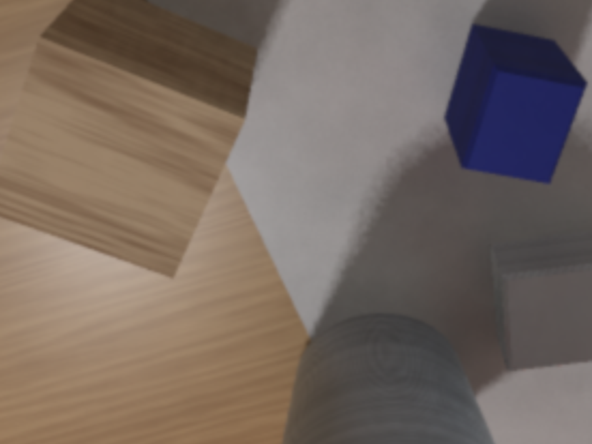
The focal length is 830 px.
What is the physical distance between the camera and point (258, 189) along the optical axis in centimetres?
26.7

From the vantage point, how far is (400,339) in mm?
277

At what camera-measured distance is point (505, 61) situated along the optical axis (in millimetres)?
211

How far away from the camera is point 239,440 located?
32.6 cm

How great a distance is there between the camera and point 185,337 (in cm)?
30.0

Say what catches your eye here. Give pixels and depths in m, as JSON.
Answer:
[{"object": "block", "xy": [513, 104], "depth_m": 0.211}]

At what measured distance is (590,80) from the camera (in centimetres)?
24.5

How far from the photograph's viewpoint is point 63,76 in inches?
7.63
